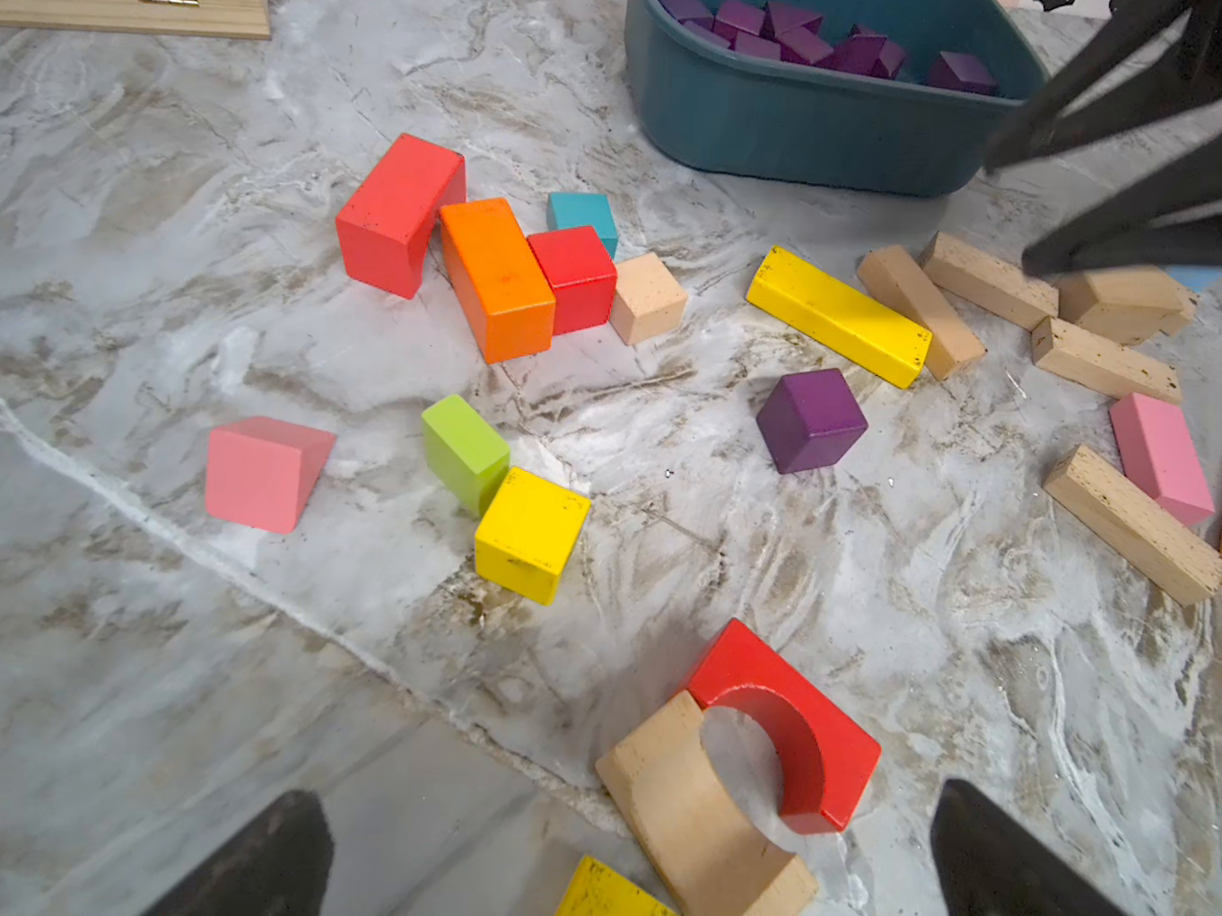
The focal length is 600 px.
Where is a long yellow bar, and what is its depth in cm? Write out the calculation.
Position in the image: (812, 301)
Opposite edges: (757, 270), (923, 364)
Apparent size = √((923 − 757)² + (364 − 270)²) = 191 px
Physical size ≈ 9.0 cm
Depth = focal length × physical size / apparent size = 600 × 9.0 / 191 = 28.3 cm
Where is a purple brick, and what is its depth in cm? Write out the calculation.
Position in the image: (812, 421)
Opposite edges: (764, 440), (855, 399)
Apparent size = √((855 − 764)² + (440 − 399)²) = 100 px
Physical size ≈ 3.9 cm
Depth = focal length × physical size / apparent size = 600 × 3.9 / 100 = 23.4 cm
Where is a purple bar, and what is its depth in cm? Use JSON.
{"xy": [740, 17], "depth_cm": 37.9}
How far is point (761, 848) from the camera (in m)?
0.174
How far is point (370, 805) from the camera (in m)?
0.173
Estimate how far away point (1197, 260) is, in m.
0.183
